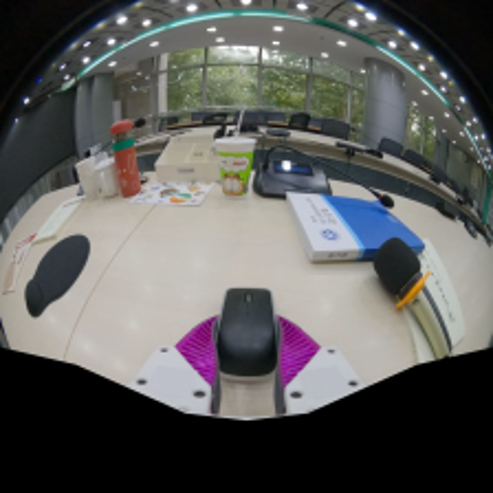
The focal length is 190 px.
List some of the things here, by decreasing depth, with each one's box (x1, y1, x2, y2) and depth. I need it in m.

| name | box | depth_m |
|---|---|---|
| black microphone | [337, 141, 383, 158] | 1.294 |
| beige box | [156, 132, 220, 183] | 0.517 |
| colorful sticker sheet | [130, 180, 213, 205] | 0.465 |
| black microphone | [264, 145, 394, 209] | 0.382 |
| green and white cup | [213, 136, 255, 198] | 0.366 |
| red bottle | [110, 119, 141, 198] | 0.357 |
| blue and white book | [286, 191, 425, 262] | 0.311 |

